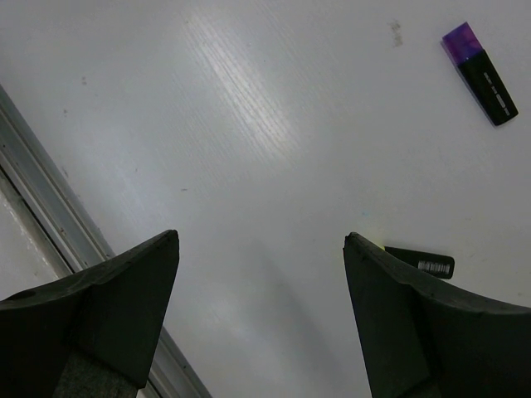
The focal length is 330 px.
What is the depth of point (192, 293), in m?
0.362
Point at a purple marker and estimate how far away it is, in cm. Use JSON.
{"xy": [465, 50], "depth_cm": 31.2}
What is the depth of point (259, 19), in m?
0.339
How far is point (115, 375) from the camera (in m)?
0.092
